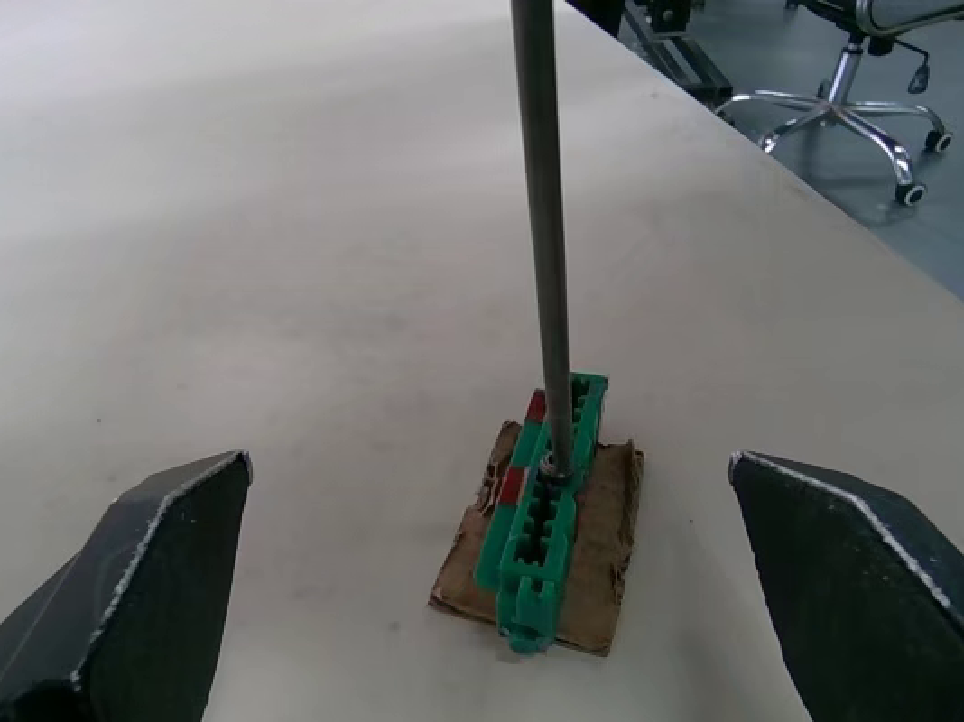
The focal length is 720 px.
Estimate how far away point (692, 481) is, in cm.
12.2
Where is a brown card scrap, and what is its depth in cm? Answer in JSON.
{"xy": [607, 515], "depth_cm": 11.3}
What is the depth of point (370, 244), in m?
0.18
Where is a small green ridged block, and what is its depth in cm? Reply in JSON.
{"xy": [528, 551], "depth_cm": 9.9}
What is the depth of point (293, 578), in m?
0.11
